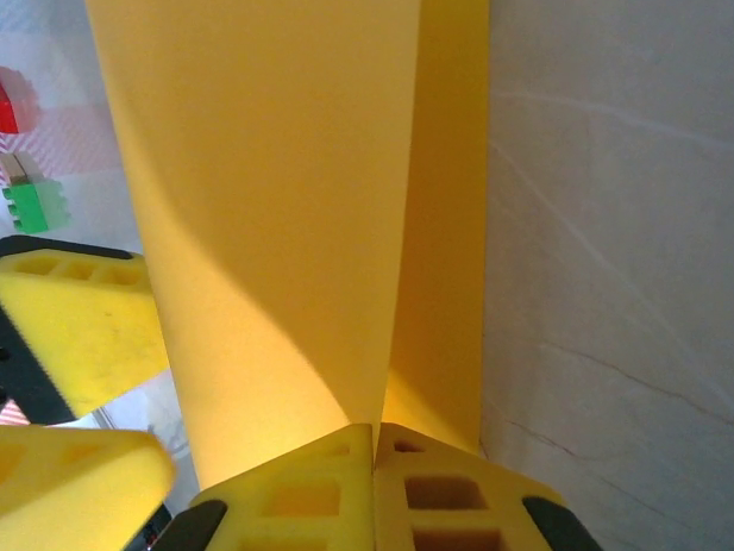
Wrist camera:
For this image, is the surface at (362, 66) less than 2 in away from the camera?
no
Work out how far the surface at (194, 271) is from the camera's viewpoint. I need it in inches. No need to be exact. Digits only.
4
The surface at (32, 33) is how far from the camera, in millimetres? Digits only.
256
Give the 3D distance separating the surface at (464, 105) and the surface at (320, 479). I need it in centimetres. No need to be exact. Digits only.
6
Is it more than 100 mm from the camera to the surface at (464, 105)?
no
